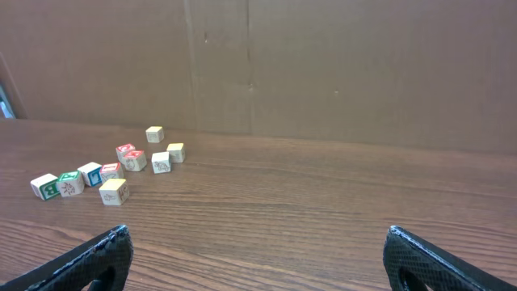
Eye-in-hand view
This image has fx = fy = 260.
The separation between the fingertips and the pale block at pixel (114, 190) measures thirty-eight centimetres.
